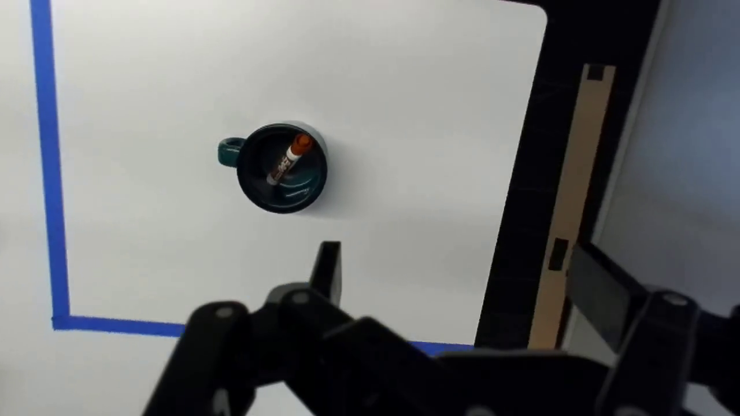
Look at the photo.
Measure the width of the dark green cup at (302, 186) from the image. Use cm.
10.9cm.

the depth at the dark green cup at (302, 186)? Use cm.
55.8cm.

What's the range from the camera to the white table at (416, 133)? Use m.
0.576m.

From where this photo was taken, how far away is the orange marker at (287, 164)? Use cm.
50.2cm.

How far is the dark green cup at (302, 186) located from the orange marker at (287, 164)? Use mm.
62mm.

